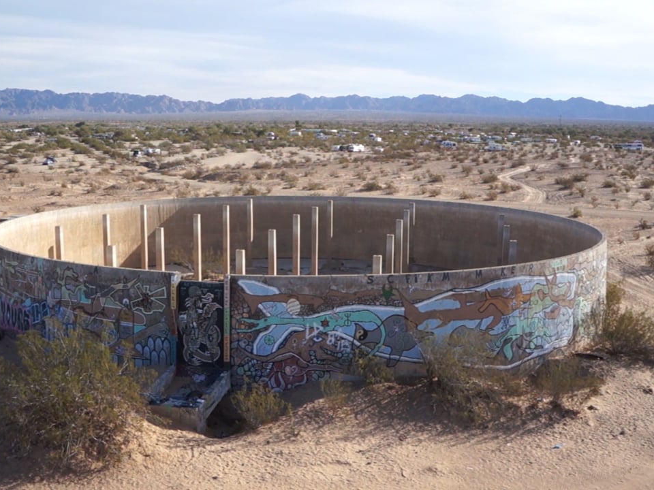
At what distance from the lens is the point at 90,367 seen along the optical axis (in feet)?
29.7

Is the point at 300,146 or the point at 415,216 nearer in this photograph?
the point at 415,216

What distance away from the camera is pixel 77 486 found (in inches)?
333

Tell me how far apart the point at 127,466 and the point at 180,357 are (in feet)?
9.50

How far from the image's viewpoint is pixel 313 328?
36.8ft

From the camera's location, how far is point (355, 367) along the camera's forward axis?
1115 centimetres

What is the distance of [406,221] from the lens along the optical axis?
65.1ft

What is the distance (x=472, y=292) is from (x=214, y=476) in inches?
197

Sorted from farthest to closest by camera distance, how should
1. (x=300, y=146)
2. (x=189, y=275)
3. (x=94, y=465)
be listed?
1. (x=300, y=146)
2. (x=189, y=275)
3. (x=94, y=465)

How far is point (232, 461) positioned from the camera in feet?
30.2

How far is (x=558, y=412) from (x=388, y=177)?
101ft

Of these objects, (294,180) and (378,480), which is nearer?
(378,480)

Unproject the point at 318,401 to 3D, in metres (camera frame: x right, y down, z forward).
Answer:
(-0.13, 2.30, 10.88)

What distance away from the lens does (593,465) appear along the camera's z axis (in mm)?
9652

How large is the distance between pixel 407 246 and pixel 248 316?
9404mm

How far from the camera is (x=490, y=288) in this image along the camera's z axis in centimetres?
1175

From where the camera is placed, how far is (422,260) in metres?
20.5

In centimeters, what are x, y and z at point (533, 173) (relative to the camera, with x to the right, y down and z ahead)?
(1203, -419, 4381)

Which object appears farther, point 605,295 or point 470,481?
point 605,295

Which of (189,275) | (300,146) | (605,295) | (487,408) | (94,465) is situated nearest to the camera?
(94,465)

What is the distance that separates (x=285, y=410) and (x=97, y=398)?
9.41ft

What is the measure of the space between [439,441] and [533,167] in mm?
39756

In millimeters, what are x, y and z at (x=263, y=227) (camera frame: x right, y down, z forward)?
(-1826, -503, 21289)
